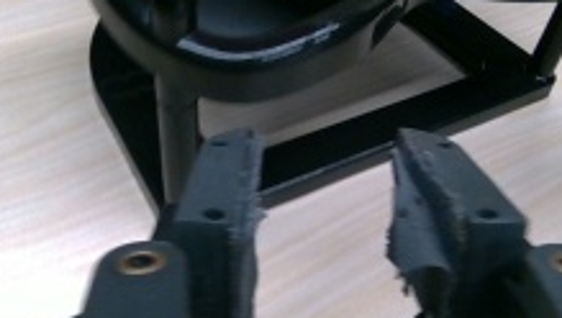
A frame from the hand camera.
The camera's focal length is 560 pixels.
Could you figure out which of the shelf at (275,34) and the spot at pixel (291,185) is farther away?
the spot at pixel (291,185)
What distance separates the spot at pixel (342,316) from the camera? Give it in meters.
It's 0.242 m away.
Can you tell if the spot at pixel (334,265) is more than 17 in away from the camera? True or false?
false
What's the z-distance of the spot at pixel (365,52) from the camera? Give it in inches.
That's 8.6 in.
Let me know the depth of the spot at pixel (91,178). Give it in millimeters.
Around 284 mm.
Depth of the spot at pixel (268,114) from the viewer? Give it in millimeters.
I'd estimate 328 mm.
